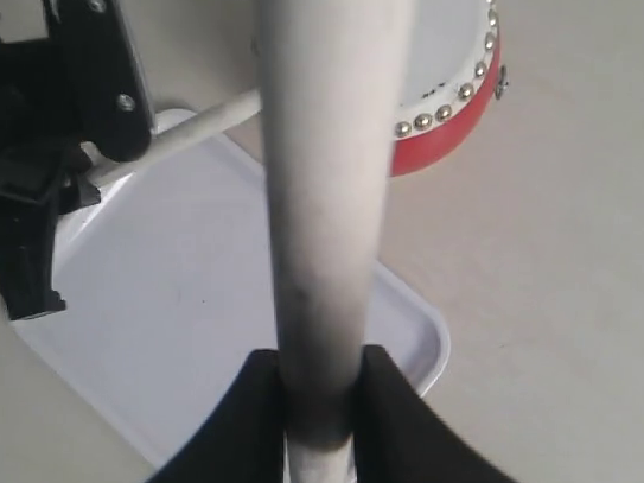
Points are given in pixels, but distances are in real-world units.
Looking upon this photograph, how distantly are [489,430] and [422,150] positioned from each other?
7.40 inches

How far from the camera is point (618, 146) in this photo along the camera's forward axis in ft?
1.291

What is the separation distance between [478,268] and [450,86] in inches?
5.71

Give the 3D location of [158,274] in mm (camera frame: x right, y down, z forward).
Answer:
(-113, 23, 401)

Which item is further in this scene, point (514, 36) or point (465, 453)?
point (514, 36)

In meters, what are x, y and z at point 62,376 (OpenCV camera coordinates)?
(-0.178, 0.093, 0.401)

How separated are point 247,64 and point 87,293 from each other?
0.642 feet

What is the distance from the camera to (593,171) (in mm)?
392

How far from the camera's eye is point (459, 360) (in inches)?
15.10

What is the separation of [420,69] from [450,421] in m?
0.223

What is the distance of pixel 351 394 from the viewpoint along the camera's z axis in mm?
108

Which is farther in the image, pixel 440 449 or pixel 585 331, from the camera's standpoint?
pixel 585 331

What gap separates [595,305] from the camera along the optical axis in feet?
1.255

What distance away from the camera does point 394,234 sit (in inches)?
15.49

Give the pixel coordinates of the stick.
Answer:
(326, 182)

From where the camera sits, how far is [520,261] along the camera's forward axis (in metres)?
0.388

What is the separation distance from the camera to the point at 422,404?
0.093 metres
